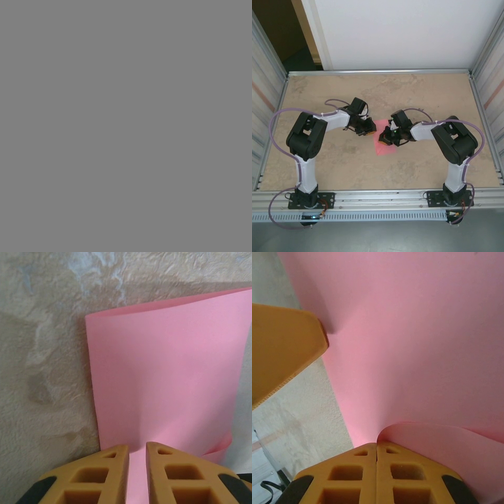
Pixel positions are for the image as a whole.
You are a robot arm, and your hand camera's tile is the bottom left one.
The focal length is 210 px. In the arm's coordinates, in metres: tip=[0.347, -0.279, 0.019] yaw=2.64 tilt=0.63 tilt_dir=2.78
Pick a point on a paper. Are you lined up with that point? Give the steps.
Paper: at (167, 373)
Where the gripper would land if lowered straight down: (133, 449)
Gap right in the picture ≈ 0.017 m
Gap up in the picture ≈ 0.036 m
Picture right, in the arm's axes = (cos(yaw), sin(yaw)) = (cos(2.64), sin(2.64)) = (-0.877, 0.481)
Picture up, in the arm's axes = (-sin(yaw), cos(yaw)) = (-0.481, -0.877)
Move = gap right × picture right + gap up × picture up = 0.017 × (-0.877, 0.481) + 0.036 × (-0.481, -0.877) = (-0.032, -0.023) m
New position = tip + move = (0.347, -0.279) + (-0.032, -0.023) = (0.315, -0.302) m
Length of the move = √((-0.032)² + (-0.023)²) = 0.039 m
Lined up (within 0.02 m)? 0.039 ≥ 0.02, so no
